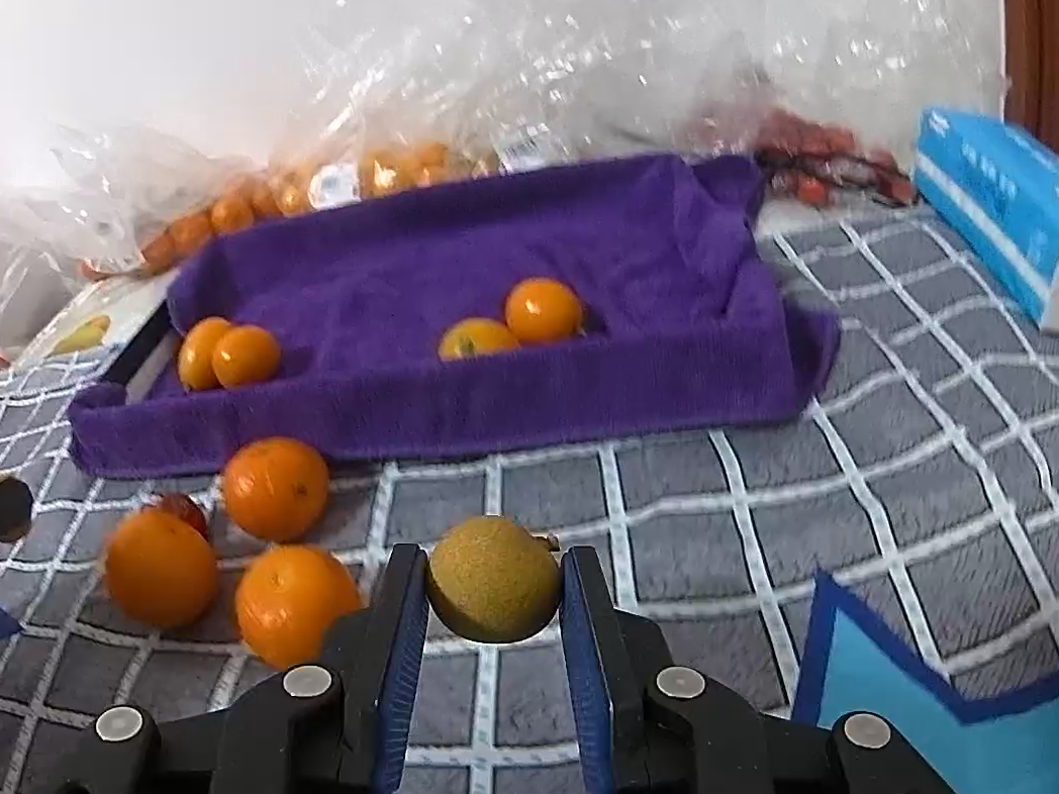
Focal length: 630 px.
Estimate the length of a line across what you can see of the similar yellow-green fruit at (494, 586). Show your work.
True size: about 2.4 cm
Edges: (494, 515), (494, 643)
Size in pixels = 643 - 515 = 128 px
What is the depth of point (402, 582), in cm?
10.1
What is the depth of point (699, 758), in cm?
6.1
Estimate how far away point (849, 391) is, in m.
0.21
